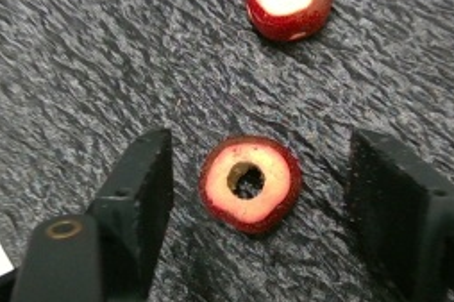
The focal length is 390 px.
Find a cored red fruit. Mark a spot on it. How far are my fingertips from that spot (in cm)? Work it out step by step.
Where the fingertips would meet: at (256, 159), depth ~ 11.2 cm
Cored red fruit: at (249, 161), depth ~ 11.4 cm
Ahead = object depth - fingertip depth = 11.4 - 11.2 = 0.2 cm
Right of the fingertips ~ -0.2 cm
Down from the fingertips ~ 0.1 cm
Total distance = sqrt(ahead**2 + right**2 + down**2) = sqrt(0.2**2 + (-0.2)**2 + 0.1**2) = 0.3 cm
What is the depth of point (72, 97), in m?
0.145
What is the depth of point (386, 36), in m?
0.129
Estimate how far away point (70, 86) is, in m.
0.145
